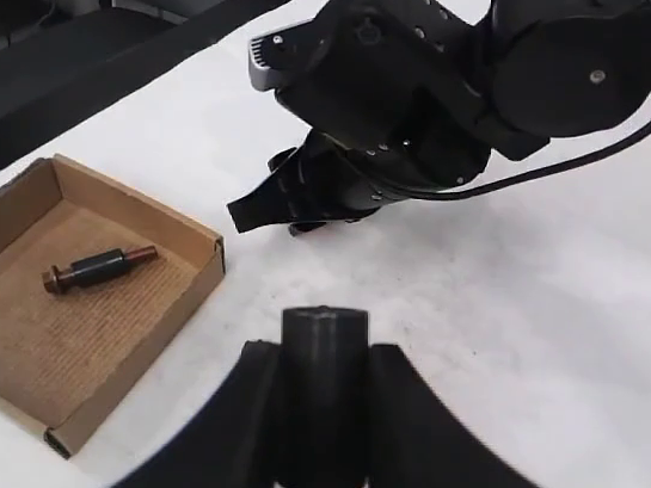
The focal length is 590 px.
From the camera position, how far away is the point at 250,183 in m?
0.467

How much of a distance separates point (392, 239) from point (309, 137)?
12.0 centimetres

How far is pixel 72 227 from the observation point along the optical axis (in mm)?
434

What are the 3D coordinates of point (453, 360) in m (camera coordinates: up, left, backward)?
(-0.074, -0.081, -0.378)

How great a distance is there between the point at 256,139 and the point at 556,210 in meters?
0.248

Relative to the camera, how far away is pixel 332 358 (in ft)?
0.345

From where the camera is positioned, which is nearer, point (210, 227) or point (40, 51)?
point (210, 227)

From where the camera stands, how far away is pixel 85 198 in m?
0.437

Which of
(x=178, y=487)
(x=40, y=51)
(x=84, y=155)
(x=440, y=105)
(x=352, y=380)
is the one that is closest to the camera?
(x=178, y=487)

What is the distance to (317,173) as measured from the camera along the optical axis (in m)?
0.352

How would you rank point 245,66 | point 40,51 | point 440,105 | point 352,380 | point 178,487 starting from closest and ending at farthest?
point 178,487, point 352,380, point 440,105, point 245,66, point 40,51

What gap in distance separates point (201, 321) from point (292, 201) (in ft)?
0.341

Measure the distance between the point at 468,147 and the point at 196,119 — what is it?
29.7cm

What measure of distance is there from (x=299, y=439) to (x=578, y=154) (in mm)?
459

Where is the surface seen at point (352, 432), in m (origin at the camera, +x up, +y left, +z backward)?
(-0.033, -0.005, -0.105)

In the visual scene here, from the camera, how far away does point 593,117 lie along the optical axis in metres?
0.238

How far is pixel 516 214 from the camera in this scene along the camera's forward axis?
454 mm

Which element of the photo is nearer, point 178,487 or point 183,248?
point 178,487

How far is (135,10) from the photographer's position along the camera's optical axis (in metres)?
1.153

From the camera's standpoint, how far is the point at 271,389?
0.098 m

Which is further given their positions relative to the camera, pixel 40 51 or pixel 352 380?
pixel 40 51

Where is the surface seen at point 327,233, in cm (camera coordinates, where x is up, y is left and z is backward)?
(0.8, -0.2, -43.8)

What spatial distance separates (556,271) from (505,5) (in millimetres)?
241
